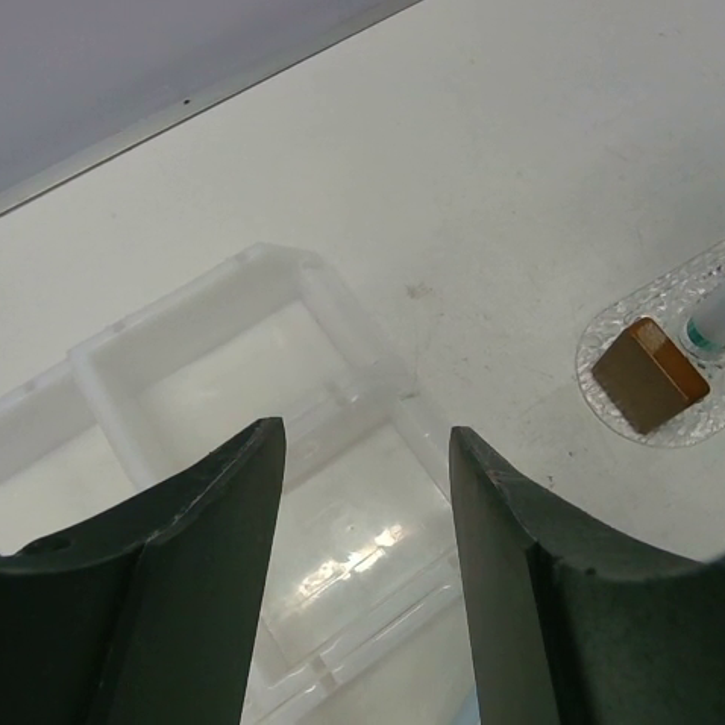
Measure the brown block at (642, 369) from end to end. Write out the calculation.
True span ≈ 5.8 cm
Edge pixels: (617, 338), (677, 413)
Apparent span = √((677 - 617)² + (413 - 338)²) = 96 px
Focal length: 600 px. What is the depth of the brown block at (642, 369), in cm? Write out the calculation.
Depth = focal length × true span / apparent span = 600 × 5.8 / 96 = 36.2 cm
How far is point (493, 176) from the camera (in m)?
0.50
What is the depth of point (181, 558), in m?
0.08
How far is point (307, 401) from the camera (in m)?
0.36
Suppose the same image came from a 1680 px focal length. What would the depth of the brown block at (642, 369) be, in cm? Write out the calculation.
Depth = focal length × true span / apparent span = 1680 × 5.8 / 96 = 101.5 cm
